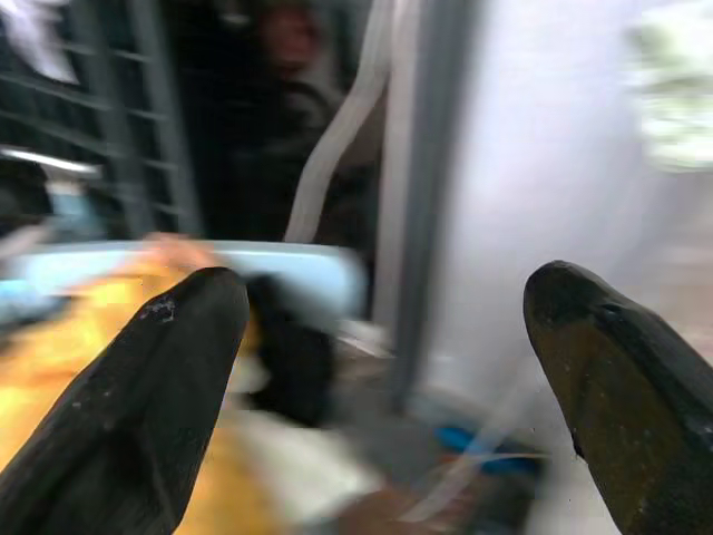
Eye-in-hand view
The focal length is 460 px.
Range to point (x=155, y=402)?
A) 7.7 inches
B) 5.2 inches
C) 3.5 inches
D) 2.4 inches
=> D
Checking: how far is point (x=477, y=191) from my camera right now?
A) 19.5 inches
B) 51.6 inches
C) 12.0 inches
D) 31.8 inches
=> D
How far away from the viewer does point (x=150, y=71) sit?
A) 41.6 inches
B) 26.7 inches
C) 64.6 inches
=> A
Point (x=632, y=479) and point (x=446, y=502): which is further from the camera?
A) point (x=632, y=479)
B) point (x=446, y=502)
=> B
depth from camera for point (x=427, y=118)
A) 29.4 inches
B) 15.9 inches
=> A
